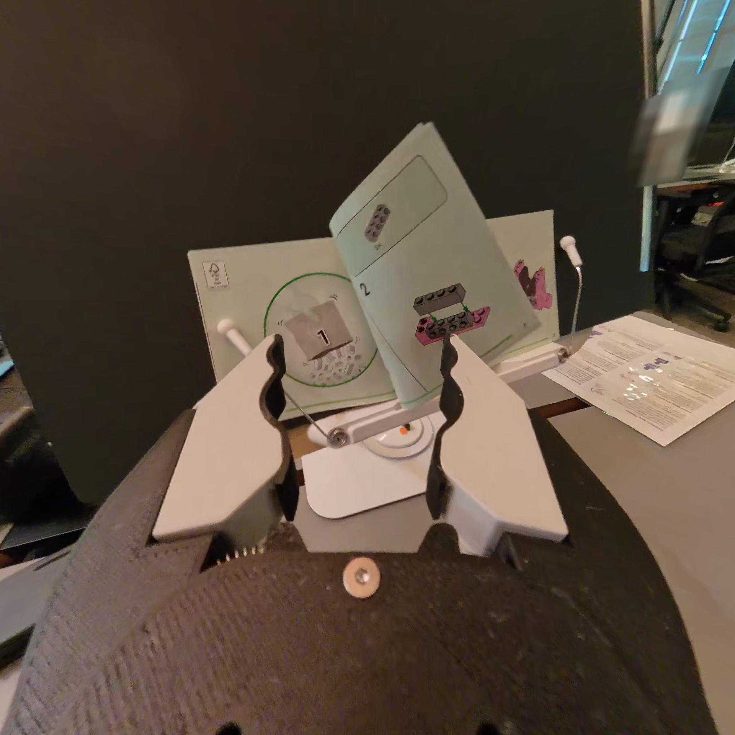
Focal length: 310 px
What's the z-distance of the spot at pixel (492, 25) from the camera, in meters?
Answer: 0.193 meters
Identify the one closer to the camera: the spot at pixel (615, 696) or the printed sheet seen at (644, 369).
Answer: the spot at pixel (615, 696)
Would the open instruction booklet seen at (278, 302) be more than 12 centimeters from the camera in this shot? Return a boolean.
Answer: true
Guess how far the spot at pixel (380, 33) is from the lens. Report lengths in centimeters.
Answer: 17.2 centimeters
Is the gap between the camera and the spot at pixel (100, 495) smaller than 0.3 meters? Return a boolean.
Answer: true
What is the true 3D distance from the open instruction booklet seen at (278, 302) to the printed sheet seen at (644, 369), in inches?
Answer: 20.6 inches
